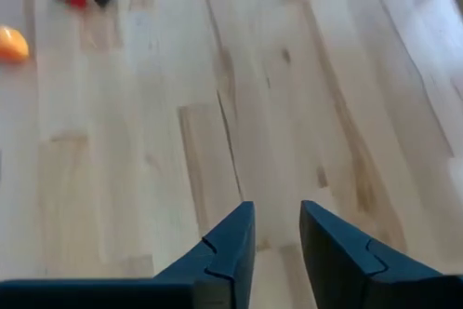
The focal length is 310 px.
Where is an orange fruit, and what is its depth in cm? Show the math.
Position in the image: (9, 47)
Edge pixels: (9, 27), (9, 62)
Size in the image = 62 - 27 = 35 px
Actual size ≈ 3.3 cm
Distance from the camera = focal length * actual size / size in the image = 310 * 3.3 / 35 = 29.2 cm
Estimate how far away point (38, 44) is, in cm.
31.3
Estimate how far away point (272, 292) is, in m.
0.267
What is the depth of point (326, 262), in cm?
8.3
